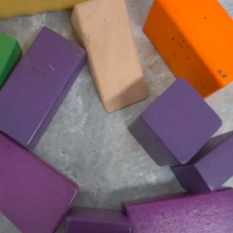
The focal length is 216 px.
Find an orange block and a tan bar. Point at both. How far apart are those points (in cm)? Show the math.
Orange block: pixel (201, 34), depth ~ 11.4 cm
Tan bar: pixel (109, 51), depth ~ 12.5 cm
Gap across the image ~ 4.9 cm
Depth gap = 12.5 - 11.4 = 1.1 cm
Straight-line distance = sqrt(gap across the image**2 + depth gap**2) = sqrt(4.9**2 + 1.1**2) = 5.0 cm
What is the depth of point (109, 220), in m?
0.093
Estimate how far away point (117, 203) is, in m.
0.123
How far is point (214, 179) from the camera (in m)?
0.102
